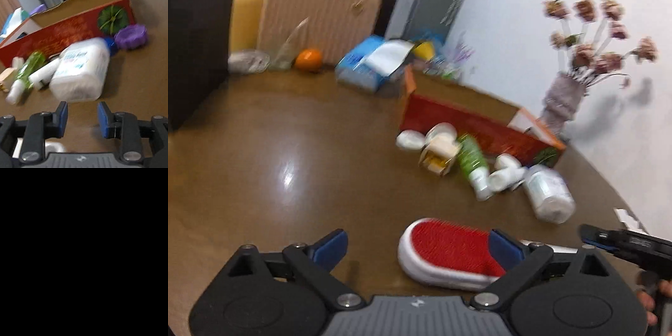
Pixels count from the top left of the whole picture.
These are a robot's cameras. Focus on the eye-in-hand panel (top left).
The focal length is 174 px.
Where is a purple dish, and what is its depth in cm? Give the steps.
Location: (131, 36)
Edge pixels: (115, 43), (147, 31)
Size in the image = √((147 − 115)² + (43 − 31)²) = 34 px
Actual size ≈ 5.5 cm
Depth = focal length × actual size / size in the image = 174 × 5.5 / 34 = 28.1 cm
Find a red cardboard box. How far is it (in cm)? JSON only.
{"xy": [72, 34], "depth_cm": 33.1}
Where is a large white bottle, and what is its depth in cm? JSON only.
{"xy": [82, 73], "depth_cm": 20.1}
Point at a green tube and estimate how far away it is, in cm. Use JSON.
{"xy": [30, 64], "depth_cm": 33.0}
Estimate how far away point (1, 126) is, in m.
0.08
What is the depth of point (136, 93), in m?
0.19
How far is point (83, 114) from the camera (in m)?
0.20
